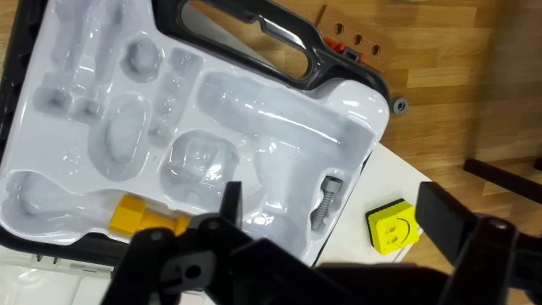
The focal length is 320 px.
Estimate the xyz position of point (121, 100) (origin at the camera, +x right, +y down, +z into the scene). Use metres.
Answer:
(-0.106, -0.037, 0.230)

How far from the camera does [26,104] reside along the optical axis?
0.688ft

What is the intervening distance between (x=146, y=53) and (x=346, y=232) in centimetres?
28.7

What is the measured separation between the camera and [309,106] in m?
0.272

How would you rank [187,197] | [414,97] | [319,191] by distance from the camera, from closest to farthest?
[187,197] → [319,191] → [414,97]

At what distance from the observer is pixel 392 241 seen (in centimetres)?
38.0

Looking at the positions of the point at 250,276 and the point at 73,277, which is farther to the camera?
the point at 73,277

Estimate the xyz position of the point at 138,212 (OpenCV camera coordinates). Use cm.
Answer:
(-10.0, 4.5, 24.4)

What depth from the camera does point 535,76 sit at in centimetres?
53.6

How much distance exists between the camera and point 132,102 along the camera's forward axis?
23.2 centimetres

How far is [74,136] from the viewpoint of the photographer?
0.222 m

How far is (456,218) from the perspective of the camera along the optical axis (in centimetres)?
12.7

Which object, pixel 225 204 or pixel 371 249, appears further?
pixel 371 249

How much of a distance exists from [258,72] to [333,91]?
0.209 feet

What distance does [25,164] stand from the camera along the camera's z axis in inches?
8.59

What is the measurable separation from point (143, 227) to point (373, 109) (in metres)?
0.209

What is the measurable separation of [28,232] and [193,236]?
19.3 centimetres

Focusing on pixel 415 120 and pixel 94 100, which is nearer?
pixel 94 100

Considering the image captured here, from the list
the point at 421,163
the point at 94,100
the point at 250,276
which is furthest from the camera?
the point at 421,163

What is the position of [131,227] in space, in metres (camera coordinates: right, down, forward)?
(-0.105, 0.056, 0.243)

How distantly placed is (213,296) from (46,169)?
178 mm

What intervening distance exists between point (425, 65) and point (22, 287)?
537 mm

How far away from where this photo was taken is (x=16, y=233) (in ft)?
0.756
